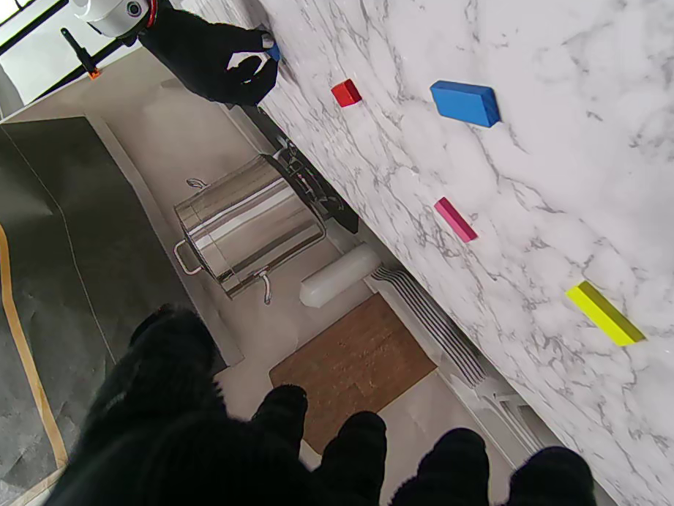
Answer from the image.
Query: If the arms must not cross, with one working from the image's left and the other from its right, which object goes to the right arm, the blue domino at (466, 102) or the yellow domino at (583, 294)?
Result: The yellow domino.
Query: If the box drawn around the red domino at (453, 217) is expanded until it covers the yellow domino at (583, 294) too, which vertical edge of the box stays where it was, the left or right one?
Result: Left.
Query: Hit the red domino at (453, 217) sideways toward the nearest side edge of the frame. Which way is that, right or left?
Result: Right.
